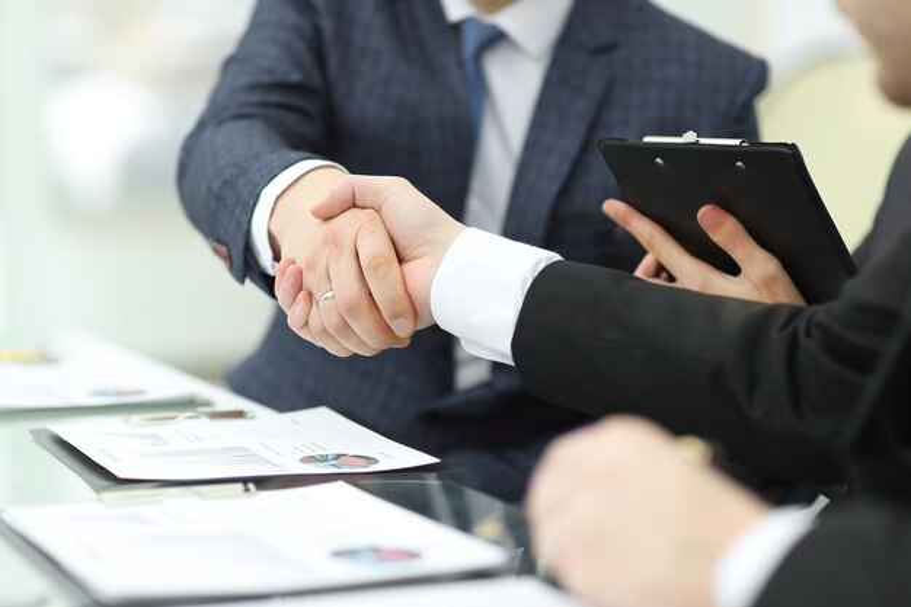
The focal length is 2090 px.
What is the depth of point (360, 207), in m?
1.868
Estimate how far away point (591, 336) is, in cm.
151.3
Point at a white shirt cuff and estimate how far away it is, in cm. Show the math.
Pixel: (485, 290)
Edges: (467, 350), (501, 236)
Span in the image = √((501 − 467)² + (350 − 236)²) = 119 px
Actual span ≈ 9.3 cm
Depth = focal length × actual span / span in the image = 2090 × 9.3 / 119 = 163.3 cm
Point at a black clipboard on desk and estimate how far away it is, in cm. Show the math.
Pixel: (741, 194)
Edges: (598, 141), (854, 267)
Span in the image = √((854 − 598)² + (267 − 141)²) = 285 px
Actual span ≈ 23.4 cm
Depth = focal length × actual span / span in the image = 2090 × 23.4 / 285 = 171.6 cm
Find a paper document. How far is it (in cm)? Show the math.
Pixel: (237, 447)
Edges: (51, 430), (435, 459)
Span in the image = √((435 − 51)² + (459 − 430)²) = 385 px
Actual span ≈ 30.1 cm
Depth = focal length × actual span / span in the image = 2090 × 30.1 / 385 = 163.4 cm
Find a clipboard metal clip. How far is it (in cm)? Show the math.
Pixel: (694, 140)
Edges: (642, 139), (748, 143)
Span in the image = √((748 − 642)² + (143 − 139)²) = 106 px
Actual span ≈ 8.8 cm
Depth = focal length × actual span / span in the image = 2090 × 8.8 / 106 = 173.5 cm
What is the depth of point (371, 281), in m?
1.784
